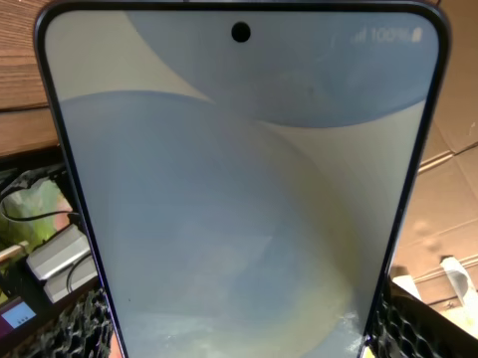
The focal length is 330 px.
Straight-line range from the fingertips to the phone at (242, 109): 6 cm.
